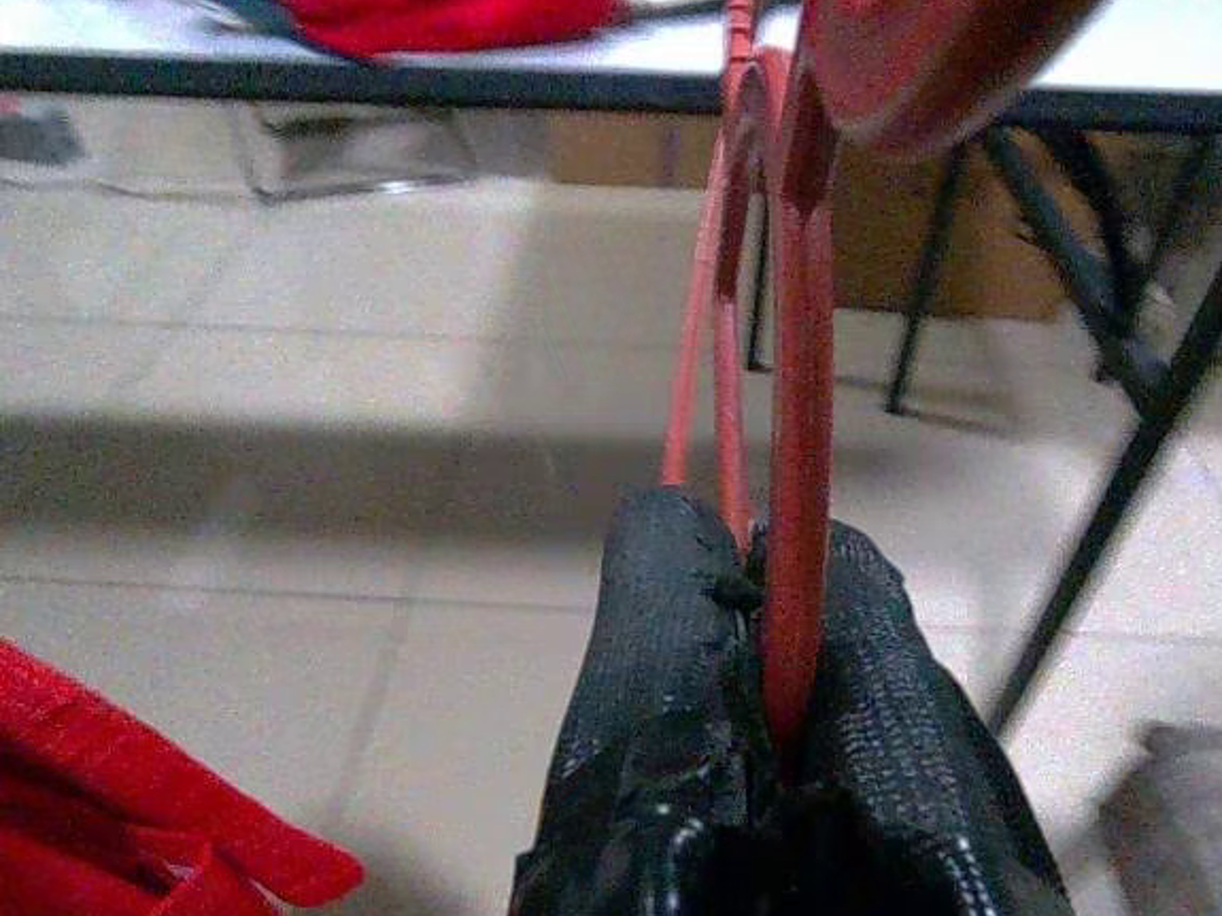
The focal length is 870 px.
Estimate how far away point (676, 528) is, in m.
0.082
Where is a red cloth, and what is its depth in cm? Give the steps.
Location: (355, 13)
Opposite edges: (292, 13), (613, 13)
Apparent size = 613 - 292 = 321 px
True size ≈ 14.9 cm
Depth = focal length × true size / apparent size = 870 × 14.9 / 321 = 40.4 cm
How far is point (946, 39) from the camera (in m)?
0.048
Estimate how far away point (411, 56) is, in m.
0.412
